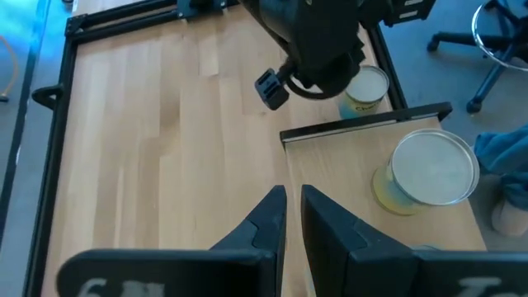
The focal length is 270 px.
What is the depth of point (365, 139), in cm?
34.5
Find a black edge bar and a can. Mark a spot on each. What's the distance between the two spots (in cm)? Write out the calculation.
Black edge bar: pixel (439, 110), depth ≈ 31.8 cm
Can: pixel (426, 178), depth ≈ 22.8 cm
Gap across the image ≈ 10.1 cm
Depth gap = 31.8 - 22.8 = 9.0 cm
Distance = √(gap across the image² + depth gap²) = √(10.1² + 9.0²) = 13.5 cm
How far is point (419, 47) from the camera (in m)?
1.452
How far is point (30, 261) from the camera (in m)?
0.513
